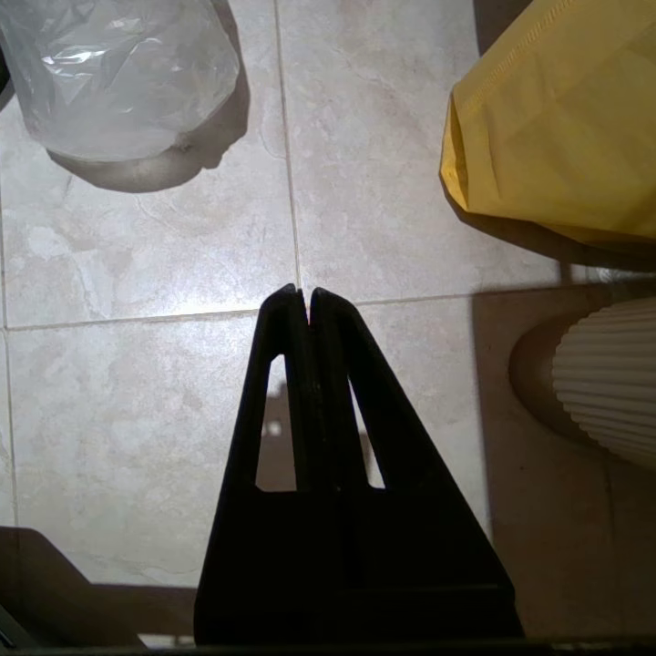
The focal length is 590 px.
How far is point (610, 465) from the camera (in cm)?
61.1
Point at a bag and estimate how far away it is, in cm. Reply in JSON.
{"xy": [124, 65], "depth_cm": 42.5}
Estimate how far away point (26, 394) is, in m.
0.604
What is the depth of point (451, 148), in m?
0.593
